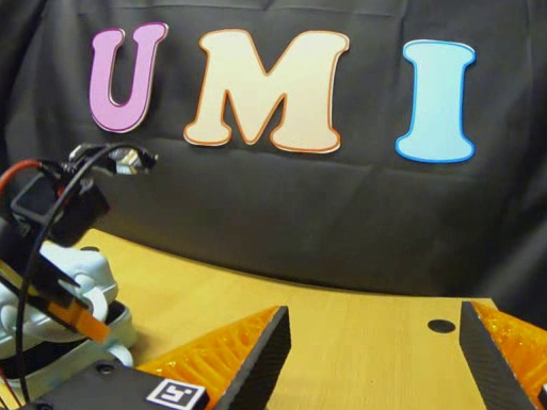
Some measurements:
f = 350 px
**Question:** For this image, determine the depth of the surface at <395, 65>. Answer in mm.
**Answer:** 661

**Question:** Is the surface at <536, 215> at less than 1200 mm from the camera? Answer yes or no.
**Answer:** yes

**Question:** Please tell me the depth of the surface at <330, 4> as seen from the camera. Answer in mm.
**Answer:** 676

**Question:** Please report the distance between the lens and the surface at <179, 310>. Answer in mm.
**Answer:** 639

**Question:** Distance of the surface at <487, 61> from the lens in mm?
**Answer:** 594

